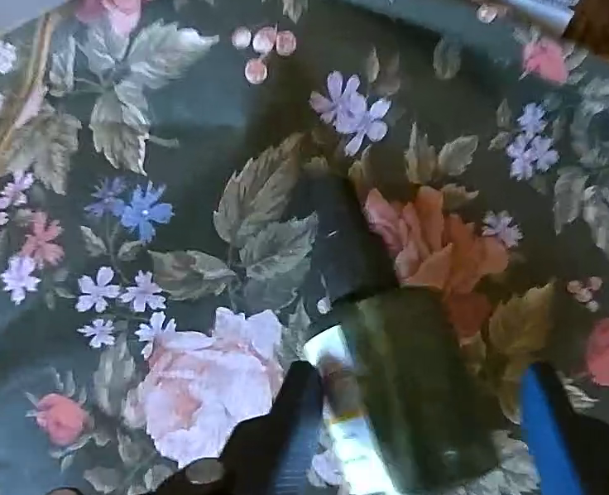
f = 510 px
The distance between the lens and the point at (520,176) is 19.7 centimetres.
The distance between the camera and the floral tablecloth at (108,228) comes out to 18.2 centimetres.
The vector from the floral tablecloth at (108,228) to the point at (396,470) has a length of 13.2 centimetres.
